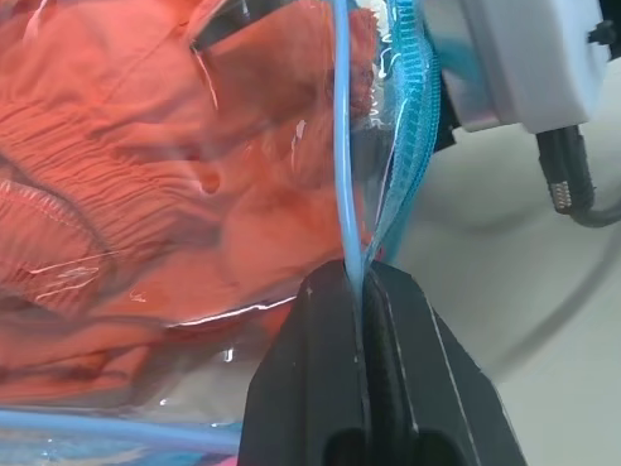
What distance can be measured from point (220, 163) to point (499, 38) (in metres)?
0.080

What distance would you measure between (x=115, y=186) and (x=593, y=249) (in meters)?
0.175

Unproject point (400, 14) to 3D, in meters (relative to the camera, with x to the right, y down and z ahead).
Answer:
(0.021, -0.050, 0.113)

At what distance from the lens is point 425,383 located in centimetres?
6.2

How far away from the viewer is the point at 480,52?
0.113 m

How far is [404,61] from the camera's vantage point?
11.1 cm

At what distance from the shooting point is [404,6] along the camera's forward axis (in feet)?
0.370

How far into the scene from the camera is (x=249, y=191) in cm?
14.3

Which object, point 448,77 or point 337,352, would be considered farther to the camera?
point 448,77

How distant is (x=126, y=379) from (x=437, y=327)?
0.104 meters

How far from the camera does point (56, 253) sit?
0.448ft

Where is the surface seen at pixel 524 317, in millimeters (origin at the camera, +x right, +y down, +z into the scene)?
(79, 31, 181)

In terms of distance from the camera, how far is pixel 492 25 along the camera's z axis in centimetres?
10.8

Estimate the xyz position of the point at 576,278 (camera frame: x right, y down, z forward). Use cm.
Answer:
(10.1, 1.7, 18.6)

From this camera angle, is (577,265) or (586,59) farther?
(577,265)

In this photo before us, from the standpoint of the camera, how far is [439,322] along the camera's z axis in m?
0.071

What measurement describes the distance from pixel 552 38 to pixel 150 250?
111mm

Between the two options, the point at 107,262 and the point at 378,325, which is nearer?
the point at 378,325

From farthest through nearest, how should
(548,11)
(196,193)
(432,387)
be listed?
(196,193)
(548,11)
(432,387)

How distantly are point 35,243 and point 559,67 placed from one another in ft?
0.452

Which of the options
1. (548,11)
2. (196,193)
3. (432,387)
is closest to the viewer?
(432,387)

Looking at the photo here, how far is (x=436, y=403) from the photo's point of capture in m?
0.060

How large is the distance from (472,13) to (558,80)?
2.4cm
